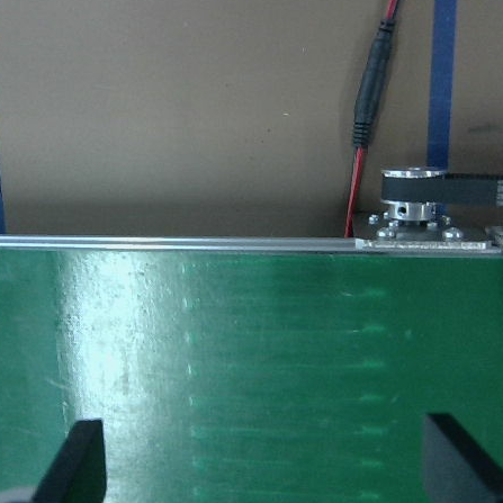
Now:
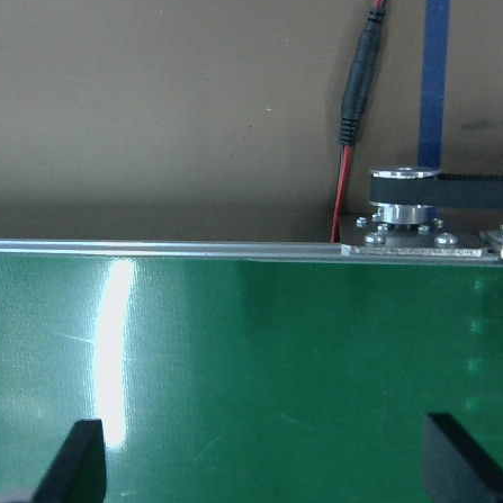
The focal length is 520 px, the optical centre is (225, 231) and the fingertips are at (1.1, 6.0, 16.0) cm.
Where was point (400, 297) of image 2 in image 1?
[409, 288]
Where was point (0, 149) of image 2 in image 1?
[33, 152]
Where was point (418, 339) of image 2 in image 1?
[426, 329]
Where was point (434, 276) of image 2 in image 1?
[442, 268]
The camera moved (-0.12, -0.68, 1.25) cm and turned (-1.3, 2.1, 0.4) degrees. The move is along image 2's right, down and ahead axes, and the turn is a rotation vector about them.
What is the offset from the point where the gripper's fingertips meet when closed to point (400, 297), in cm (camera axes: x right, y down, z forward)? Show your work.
Same point in image 1: (409, 288)
Lens distortion: small
With the camera's turn undone = (409, 288) rotated by (1.3, -2.1, -0.4) degrees = (388, 274)
Parallax in y = 274 - 297 = -23 px
Pixels from centre = 274 - 231 = 43 px
Depth = (focal length * move down - pixels from centre * move ahead) / parallax = (520 * (-0.68) - 43 * 1.25) / (-23) = (-353.6 - 53.75) / (-23) = -407.35 / (-23) = 17.7 cm
Right of the camera = (x - centre x) * depth / focal length = (400 - 225) * 17.7 / 520 = 6.0 cm
Down from the camera = (y - centre y) * depth / focal length = (297 - 231) * 17.7 / 520 = 2.2 cm
Offset = (right, down, depth) - fingertips = (6.0, 2.2, 17.7) - (1.1, 6.0, 16.0) = (4.9, -3.8, 1.7) cm
Is that point where the fingertips would close? no
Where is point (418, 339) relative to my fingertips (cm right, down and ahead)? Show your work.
Same point in image 1: (426, 329)
Lens distortion: small
With the camera's turn undone = (426, 329) rotated by (1.3, -2.1, -0.4) degrees = (404, 314)
Parallax in y = 314 - 339 = -25 px
Pixels from centre = 314 - 231 = 83 px
Depth = (focal length * move down - pixels from centre * move ahead) / parallax = (520 * (-0.68) - 83 * 1.25) / (-25) = (-353.6 - 103.75) / (-25) = -457.35 / (-25) = 18.3 cm
Right of the camera = (x - centre x) * depth / focal length = (418 - 225) * 18.3 / 520 = 6.8 cm
Down from the camera = (y - centre y) * depth / focal length = (339 - 231) * 18.3 / 520 = 3.8 cm
Offset = (right, down, depth) - fingertips = (6.8, 3.8, 18.3) - (1.1, 6.0, 16.0) = (5.7, -2.2, 2.3) cm
Is that point where the fingertips would close? no
